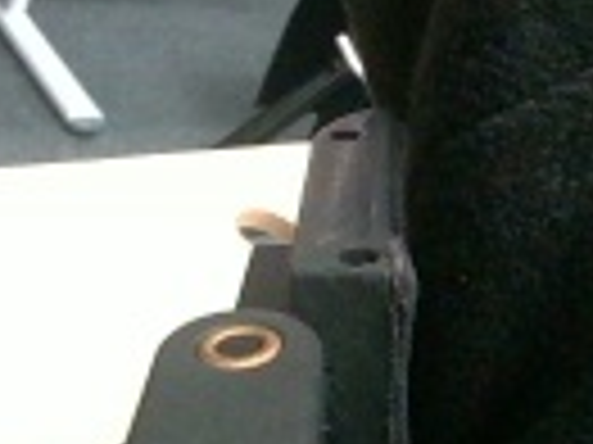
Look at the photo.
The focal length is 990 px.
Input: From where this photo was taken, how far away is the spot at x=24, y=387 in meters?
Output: Close to 0.465 metres.
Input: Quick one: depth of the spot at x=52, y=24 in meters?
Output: Close to 2.039 metres.
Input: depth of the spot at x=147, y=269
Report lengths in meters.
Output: Maybe 0.564 metres.
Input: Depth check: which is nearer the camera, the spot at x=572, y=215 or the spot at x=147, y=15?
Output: The spot at x=572, y=215.
